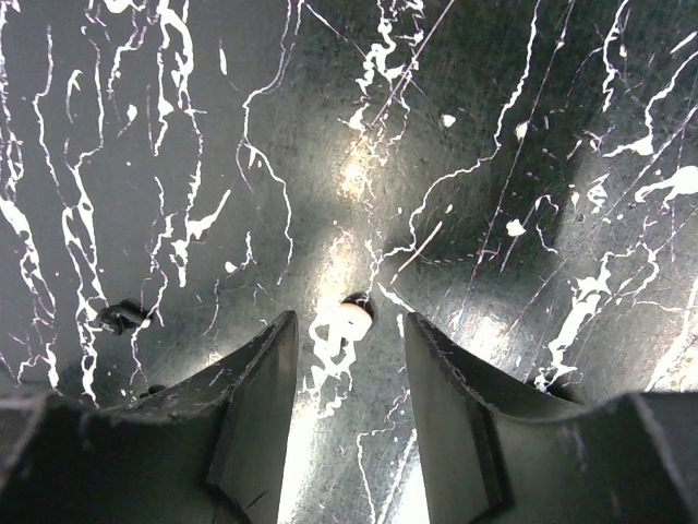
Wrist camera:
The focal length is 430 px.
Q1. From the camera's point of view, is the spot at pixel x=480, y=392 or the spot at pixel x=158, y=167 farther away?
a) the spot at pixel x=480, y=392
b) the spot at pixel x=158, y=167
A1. b

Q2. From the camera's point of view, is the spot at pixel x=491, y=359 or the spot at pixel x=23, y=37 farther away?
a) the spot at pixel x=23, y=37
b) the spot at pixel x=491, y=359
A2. a

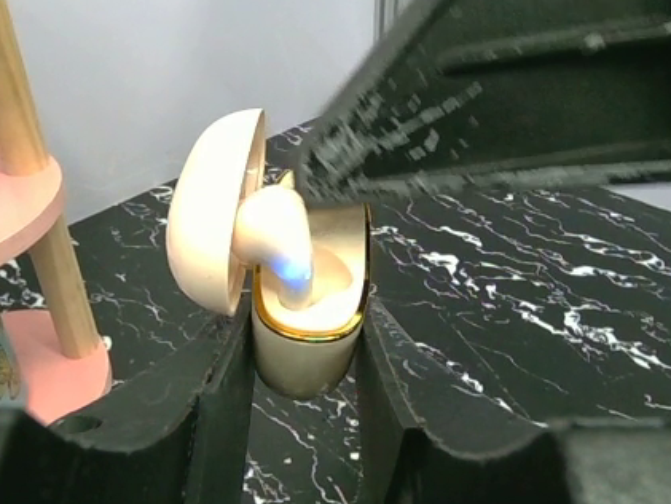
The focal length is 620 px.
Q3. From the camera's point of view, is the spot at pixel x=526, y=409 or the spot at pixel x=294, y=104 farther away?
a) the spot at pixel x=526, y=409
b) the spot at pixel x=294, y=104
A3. b

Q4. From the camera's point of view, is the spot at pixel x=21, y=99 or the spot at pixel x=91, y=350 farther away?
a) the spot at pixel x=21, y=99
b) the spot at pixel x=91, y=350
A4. b

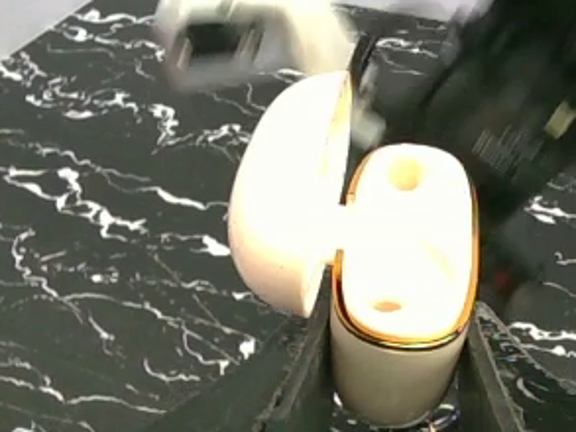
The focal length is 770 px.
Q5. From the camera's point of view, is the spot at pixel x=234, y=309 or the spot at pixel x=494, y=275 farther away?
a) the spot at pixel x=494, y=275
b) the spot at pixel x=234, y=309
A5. b

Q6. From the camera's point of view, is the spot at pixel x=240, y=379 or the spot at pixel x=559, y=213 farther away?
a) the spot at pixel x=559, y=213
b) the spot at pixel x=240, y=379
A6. a

